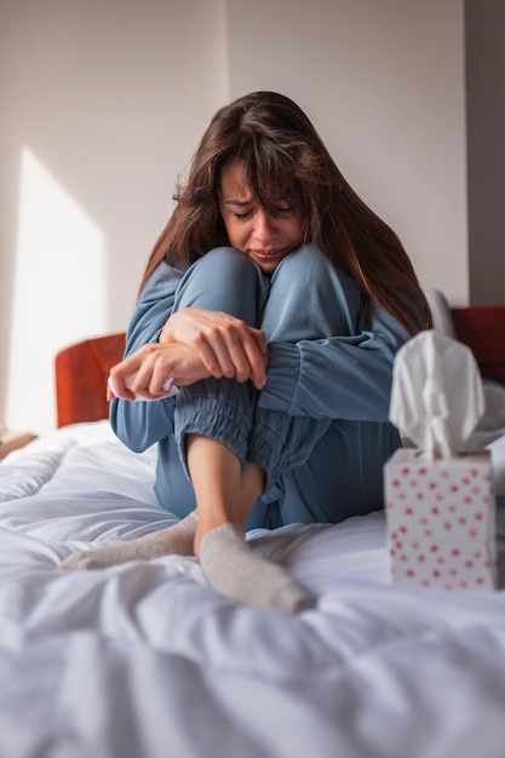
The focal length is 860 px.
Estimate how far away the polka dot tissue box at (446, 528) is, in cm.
82.5
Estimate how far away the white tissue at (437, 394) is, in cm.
84.9
